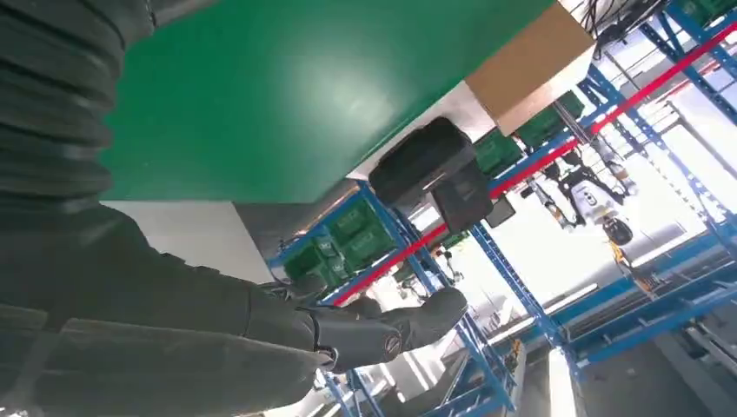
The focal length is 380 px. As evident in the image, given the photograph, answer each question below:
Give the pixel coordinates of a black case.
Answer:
(426,165)

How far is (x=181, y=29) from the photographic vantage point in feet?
1.02

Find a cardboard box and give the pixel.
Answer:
[530, 65]

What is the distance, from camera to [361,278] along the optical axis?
2804mm
